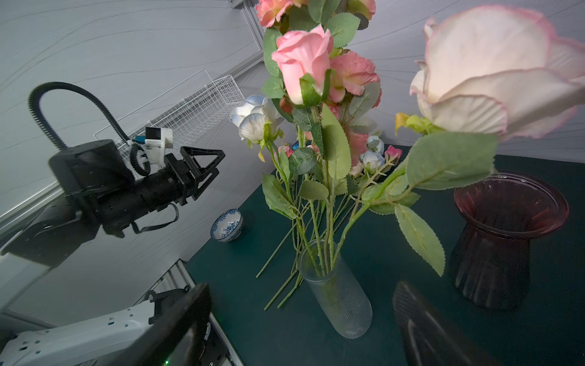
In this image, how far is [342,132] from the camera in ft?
0.608

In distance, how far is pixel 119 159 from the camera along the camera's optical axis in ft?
1.012

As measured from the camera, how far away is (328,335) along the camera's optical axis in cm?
41.0

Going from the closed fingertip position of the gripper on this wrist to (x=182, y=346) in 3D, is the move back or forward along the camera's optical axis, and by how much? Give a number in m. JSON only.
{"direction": "back", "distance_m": 0.018}

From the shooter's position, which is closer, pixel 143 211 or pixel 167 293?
pixel 143 211

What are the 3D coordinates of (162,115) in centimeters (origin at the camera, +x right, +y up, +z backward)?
(-43.2, 19.1, -64.7)

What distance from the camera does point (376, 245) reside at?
0.505 meters

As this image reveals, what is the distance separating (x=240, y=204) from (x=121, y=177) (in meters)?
0.601

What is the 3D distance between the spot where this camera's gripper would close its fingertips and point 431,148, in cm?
10.0

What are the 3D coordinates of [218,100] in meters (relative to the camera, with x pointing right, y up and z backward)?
(-0.291, 0.269, -0.746)

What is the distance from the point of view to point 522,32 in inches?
3.06

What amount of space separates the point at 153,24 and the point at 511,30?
0.833 m

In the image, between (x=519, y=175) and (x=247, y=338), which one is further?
(x=247, y=338)

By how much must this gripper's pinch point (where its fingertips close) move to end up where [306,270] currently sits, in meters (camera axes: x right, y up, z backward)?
(0.011, -0.075, -0.209)

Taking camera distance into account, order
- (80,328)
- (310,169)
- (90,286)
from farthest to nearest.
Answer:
(90,286) > (80,328) > (310,169)

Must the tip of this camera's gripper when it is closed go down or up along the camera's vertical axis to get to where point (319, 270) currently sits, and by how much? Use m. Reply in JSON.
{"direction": "down", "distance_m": 0.082}

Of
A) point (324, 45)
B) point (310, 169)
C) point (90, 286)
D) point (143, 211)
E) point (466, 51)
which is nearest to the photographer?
point (466, 51)

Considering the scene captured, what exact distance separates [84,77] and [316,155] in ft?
2.286

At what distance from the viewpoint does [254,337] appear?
1.519 ft

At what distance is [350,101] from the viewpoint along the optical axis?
0.213m

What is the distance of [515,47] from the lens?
8.0 cm

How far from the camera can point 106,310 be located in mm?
647

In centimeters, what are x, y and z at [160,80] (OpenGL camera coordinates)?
(-43.6, 28.9, -64.3)

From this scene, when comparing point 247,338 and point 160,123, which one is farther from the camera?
point 160,123

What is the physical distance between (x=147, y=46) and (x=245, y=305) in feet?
2.453

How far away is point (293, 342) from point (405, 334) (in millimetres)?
436

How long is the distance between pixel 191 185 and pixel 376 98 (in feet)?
1.078
